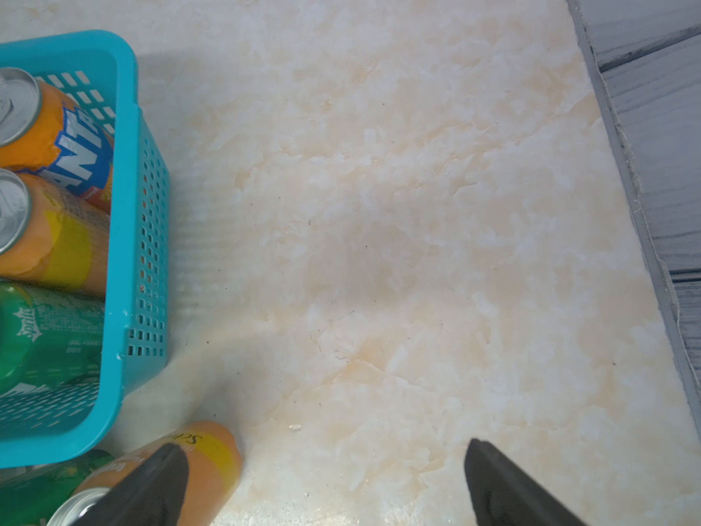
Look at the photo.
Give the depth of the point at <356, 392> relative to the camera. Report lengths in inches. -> 9.6
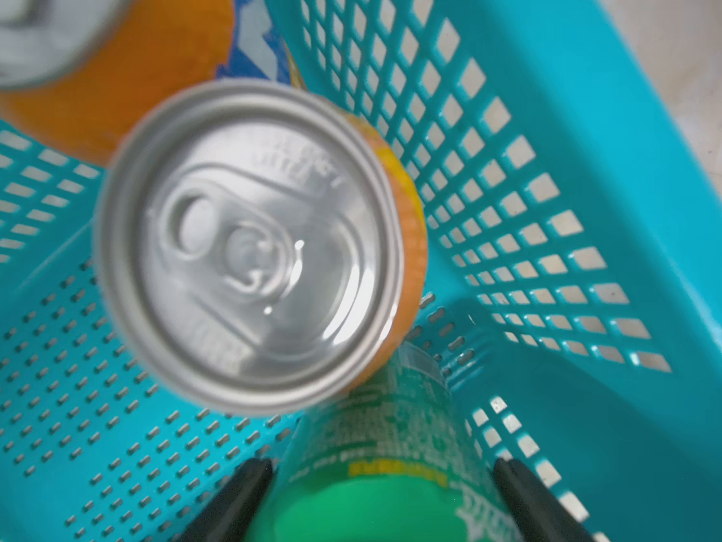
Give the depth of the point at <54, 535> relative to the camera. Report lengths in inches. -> 7.5
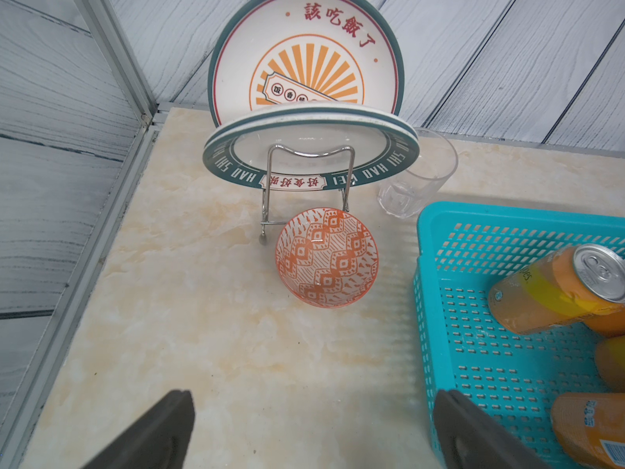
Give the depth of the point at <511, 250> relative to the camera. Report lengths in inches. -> 12.2
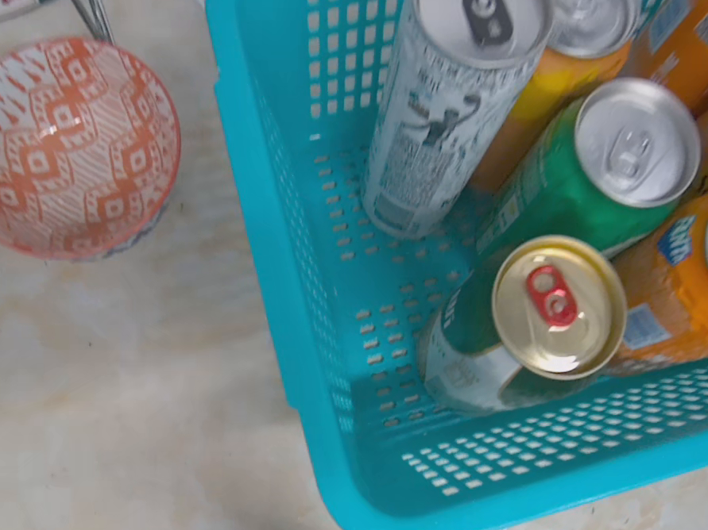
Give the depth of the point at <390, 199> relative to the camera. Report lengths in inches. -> 11.7
